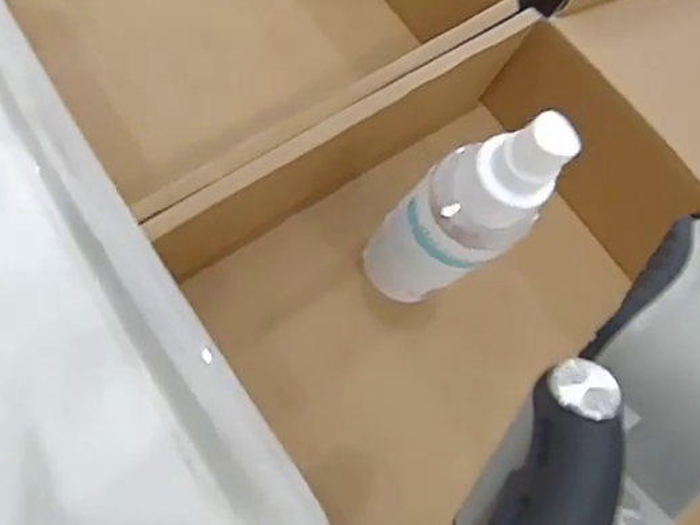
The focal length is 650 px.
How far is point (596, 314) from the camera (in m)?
0.31
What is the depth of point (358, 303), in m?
0.30
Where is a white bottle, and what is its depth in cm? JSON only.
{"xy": [477, 202], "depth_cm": 20.9}
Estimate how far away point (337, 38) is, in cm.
35.2
